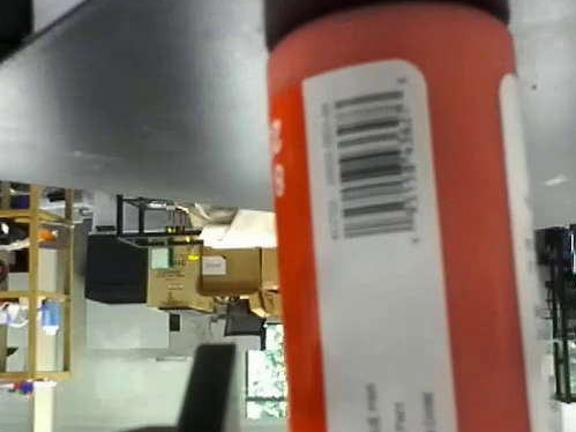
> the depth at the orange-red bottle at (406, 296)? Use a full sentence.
The distance from the camera to the orange-red bottle at (406, 296) comes out to 0.5 feet.
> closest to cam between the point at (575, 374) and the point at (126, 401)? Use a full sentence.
Out of the point at (575, 374) and the point at (126, 401), closest to the camera is the point at (575, 374).
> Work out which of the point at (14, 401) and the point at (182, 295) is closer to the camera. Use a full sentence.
Comparing how far the point at (14, 401) and the point at (182, 295) are from the camera, the nearer is the point at (182, 295).
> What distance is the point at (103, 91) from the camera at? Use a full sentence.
The picture puts the point at (103, 91) at a depth of 0.6 feet.
